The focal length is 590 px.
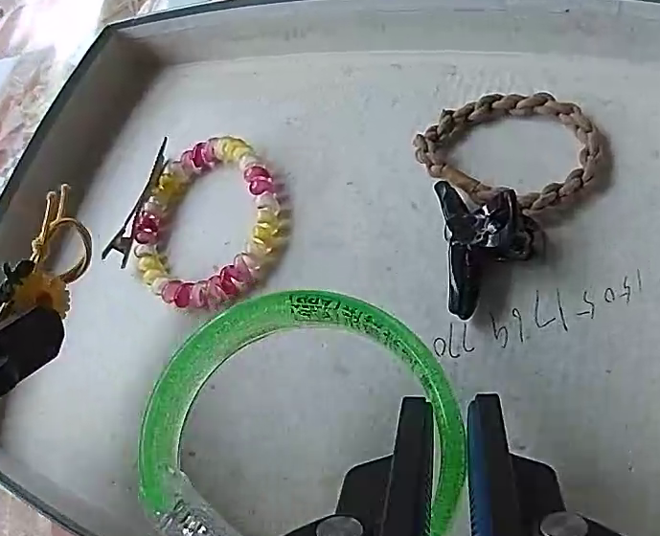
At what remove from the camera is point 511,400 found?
15.2cm

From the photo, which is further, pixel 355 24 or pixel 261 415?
pixel 355 24

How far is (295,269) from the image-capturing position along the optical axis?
0.198 metres

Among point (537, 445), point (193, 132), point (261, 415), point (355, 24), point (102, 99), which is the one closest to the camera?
point (537, 445)

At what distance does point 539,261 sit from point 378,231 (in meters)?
0.054

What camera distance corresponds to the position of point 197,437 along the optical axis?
0.186 metres

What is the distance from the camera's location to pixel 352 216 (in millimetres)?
198

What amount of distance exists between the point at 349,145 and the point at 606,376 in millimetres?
122

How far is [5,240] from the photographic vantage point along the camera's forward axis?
0.244 metres

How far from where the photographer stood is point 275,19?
0.780 feet

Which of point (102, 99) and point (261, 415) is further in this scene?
point (102, 99)

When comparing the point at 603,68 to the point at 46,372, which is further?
the point at 46,372

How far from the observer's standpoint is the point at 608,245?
6.30 inches

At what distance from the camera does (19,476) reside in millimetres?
199

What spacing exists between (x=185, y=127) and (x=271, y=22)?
2.39 inches

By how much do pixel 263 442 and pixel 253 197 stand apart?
9.1cm

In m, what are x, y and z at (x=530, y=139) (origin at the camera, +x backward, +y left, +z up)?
(-0.186, -0.066, 0.044)

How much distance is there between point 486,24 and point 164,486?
185 mm

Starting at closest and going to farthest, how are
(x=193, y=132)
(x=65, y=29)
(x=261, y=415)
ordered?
1. (x=261, y=415)
2. (x=193, y=132)
3. (x=65, y=29)

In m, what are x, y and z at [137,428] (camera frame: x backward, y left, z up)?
(-0.197, 0.070, -0.056)

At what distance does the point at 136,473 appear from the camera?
19.0 centimetres

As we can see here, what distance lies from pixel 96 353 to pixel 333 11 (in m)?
0.164

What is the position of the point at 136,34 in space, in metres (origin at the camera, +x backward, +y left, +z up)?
(-0.275, 0.103, 0.117)
